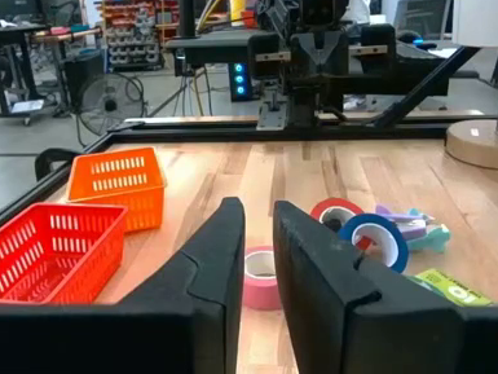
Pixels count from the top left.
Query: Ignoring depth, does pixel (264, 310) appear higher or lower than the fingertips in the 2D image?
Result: lower
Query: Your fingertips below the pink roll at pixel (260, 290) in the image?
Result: no
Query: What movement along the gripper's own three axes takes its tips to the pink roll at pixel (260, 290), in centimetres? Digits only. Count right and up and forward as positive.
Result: +2.6, -20.0, +21.8
